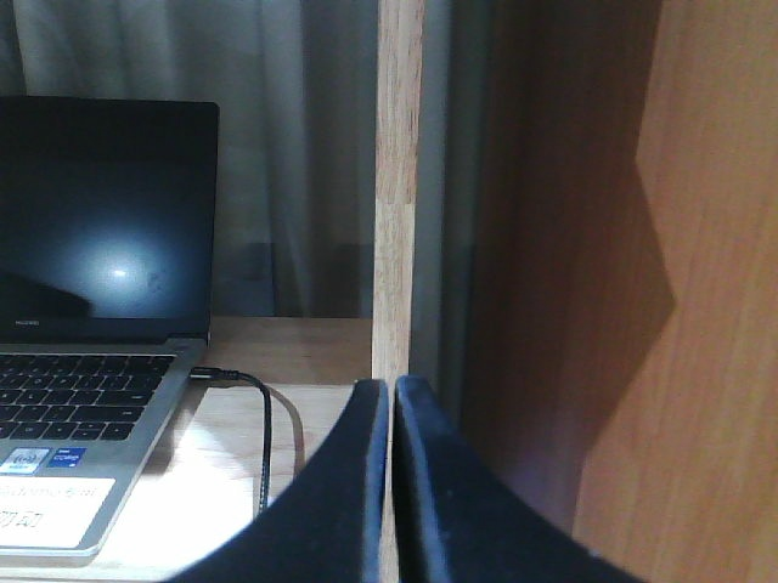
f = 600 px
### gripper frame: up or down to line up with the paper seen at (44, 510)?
down

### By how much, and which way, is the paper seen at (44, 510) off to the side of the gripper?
left by 7.5in

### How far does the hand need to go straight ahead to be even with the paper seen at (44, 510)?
roughly 6.7in

